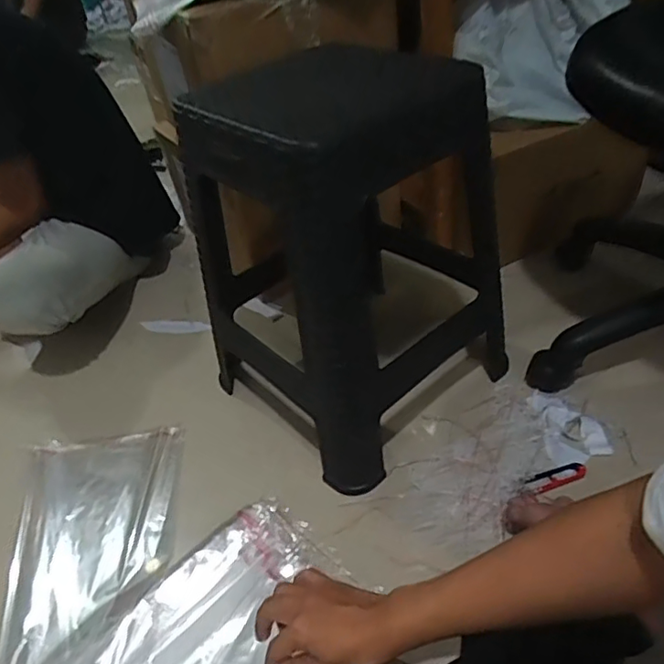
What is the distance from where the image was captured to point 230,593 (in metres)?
0.694

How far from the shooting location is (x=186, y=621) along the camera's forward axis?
0.672 metres

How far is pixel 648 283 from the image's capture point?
0.961 metres

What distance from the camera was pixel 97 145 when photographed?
1.144m

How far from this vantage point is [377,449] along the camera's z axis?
77.5 centimetres

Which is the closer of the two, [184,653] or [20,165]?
[184,653]

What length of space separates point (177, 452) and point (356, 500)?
0.289 m

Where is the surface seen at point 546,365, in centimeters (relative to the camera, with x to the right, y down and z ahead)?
(31.8, 4.9, 85.8)

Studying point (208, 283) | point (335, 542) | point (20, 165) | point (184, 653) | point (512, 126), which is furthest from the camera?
point (20, 165)

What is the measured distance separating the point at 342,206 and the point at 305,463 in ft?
1.321

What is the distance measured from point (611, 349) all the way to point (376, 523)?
416 millimetres

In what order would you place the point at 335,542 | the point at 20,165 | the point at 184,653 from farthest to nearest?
the point at 20,165 > the point at 335,542 > the point at 184,653

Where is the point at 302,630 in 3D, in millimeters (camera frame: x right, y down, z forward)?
(-28, 280, 543)

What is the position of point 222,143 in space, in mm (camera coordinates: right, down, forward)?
(-115, -198, 607)

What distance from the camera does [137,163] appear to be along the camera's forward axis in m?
1.160

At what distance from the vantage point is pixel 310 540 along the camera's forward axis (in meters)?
0.731

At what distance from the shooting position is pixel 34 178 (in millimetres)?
1122

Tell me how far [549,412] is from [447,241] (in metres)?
0.429

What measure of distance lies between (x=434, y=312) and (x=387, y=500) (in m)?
0.420

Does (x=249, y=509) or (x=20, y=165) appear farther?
(x=20, y=165)

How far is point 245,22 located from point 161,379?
58.6 centimetres

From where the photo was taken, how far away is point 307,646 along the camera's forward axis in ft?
1.773

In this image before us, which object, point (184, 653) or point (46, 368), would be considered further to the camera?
point (46, 368)
